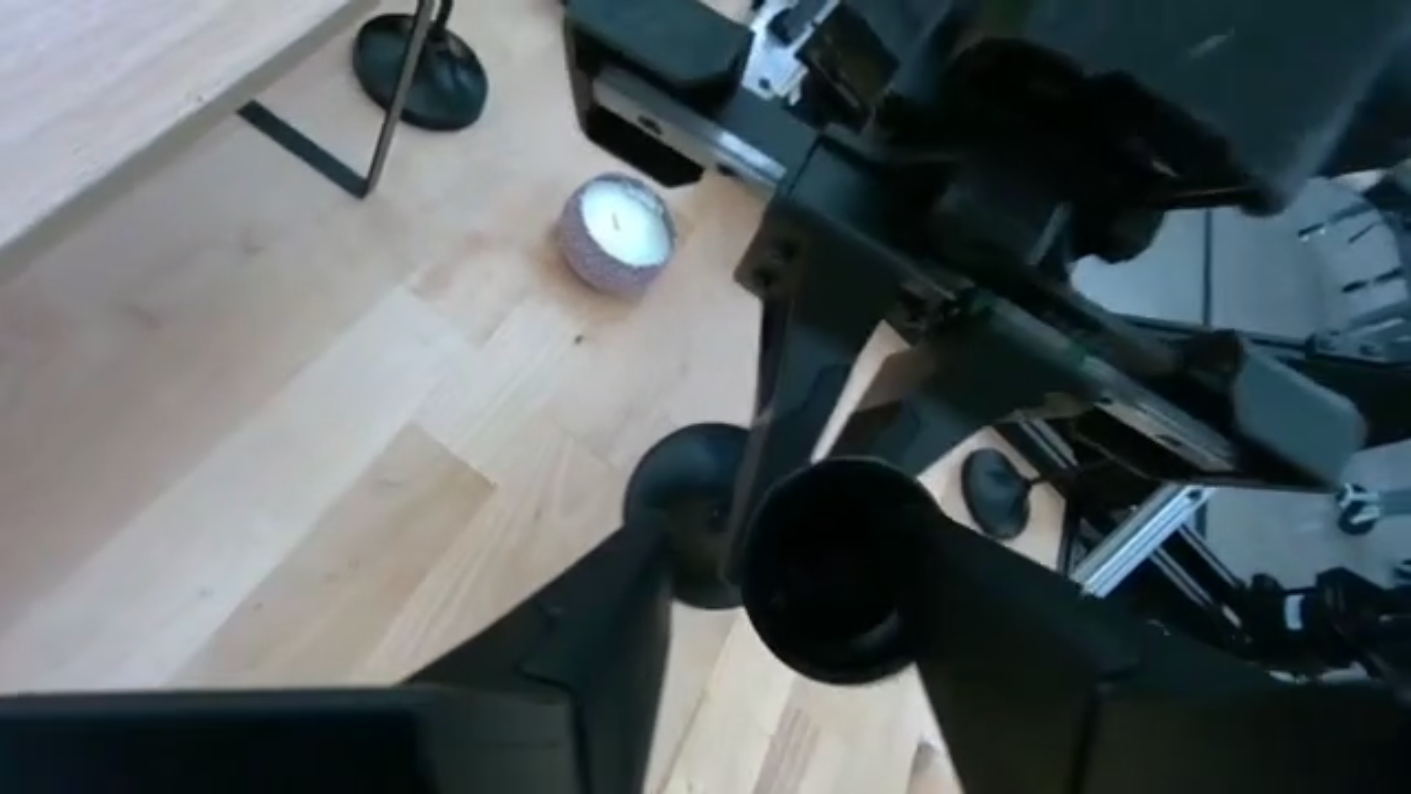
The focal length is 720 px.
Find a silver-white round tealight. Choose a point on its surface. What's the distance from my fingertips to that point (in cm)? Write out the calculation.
Where the fingertips would meet: pixel (777, 529), depth ≈ 11.0 cm
Silver-white round tealight: pixel (618, 232), depth ≈ 37.4 cm
Ahead = object depth - fingertip depth = 37.4 - 11.0 = 26.4 cm
Right of the fingertips ≈ -5.9 cm
Down from the fingertips ≈ -10.9 cm
Straight-line distance = √(ahead² + right² + down²) = √(26.4² + (-5.9)² + (-10.9)²) = 29.2 cm
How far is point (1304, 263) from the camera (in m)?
4.176
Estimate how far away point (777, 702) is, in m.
0.368
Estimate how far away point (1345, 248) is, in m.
4.613
